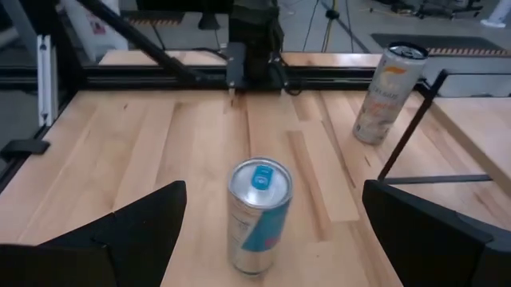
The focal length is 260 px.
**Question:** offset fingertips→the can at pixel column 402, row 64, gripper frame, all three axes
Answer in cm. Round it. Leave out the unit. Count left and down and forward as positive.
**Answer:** (-19, -4, 26)

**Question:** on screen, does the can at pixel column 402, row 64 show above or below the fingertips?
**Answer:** above

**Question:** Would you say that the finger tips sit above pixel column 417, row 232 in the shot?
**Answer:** yes

